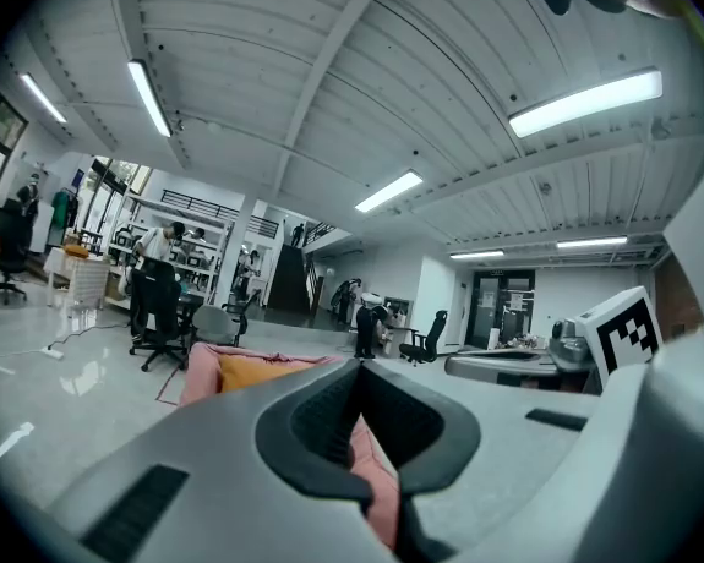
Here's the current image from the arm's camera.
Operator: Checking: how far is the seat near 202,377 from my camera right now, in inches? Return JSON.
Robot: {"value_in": 18.1}
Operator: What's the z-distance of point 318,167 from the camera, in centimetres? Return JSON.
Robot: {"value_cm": 235.5}
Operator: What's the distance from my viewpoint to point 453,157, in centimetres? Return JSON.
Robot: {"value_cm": 162.5}
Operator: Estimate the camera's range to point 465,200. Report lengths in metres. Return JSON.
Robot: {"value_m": 2.306}
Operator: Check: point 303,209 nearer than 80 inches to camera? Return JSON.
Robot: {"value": false}
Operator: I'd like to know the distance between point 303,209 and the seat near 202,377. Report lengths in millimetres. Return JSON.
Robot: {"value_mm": 3542}
